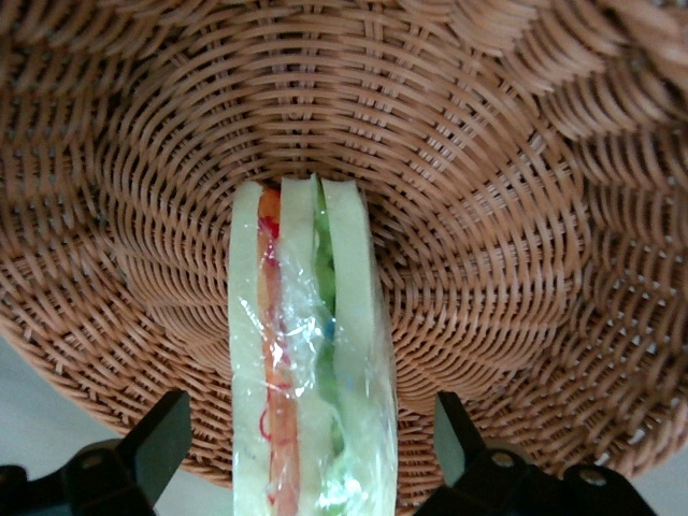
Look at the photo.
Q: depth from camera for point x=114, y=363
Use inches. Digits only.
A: 8.8
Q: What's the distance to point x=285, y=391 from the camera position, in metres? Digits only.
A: 0.134
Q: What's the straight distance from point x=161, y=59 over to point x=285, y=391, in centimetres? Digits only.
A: 12.1
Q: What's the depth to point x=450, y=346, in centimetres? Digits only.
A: 19.6
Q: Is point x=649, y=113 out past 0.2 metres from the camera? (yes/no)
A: no
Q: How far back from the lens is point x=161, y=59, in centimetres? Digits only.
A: 14.4
